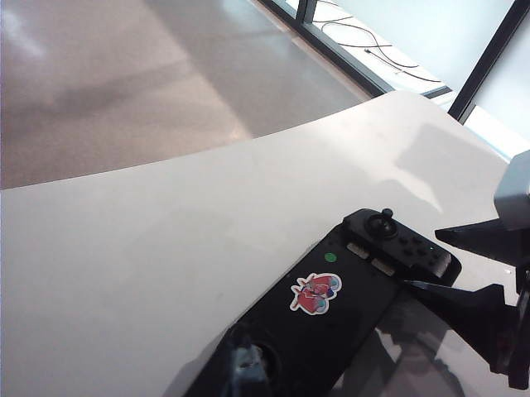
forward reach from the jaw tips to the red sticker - 16.5 centimetres
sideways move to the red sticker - right 4.3 centimetres
